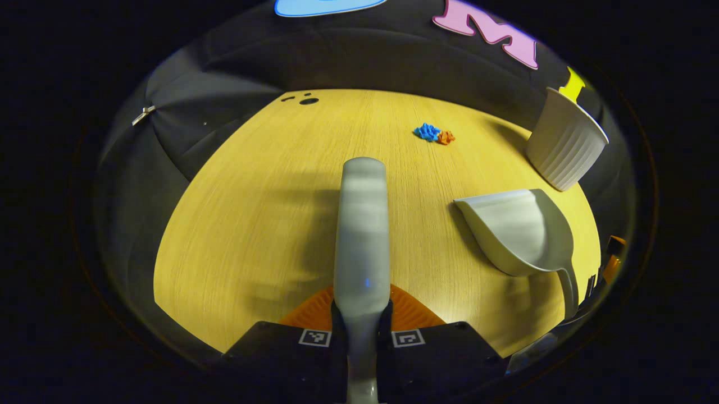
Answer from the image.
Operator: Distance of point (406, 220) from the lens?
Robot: 7.8 in
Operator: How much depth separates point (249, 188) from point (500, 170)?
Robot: 1.4 in
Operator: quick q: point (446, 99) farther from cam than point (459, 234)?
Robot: yes
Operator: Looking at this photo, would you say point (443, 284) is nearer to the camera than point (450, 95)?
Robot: yes
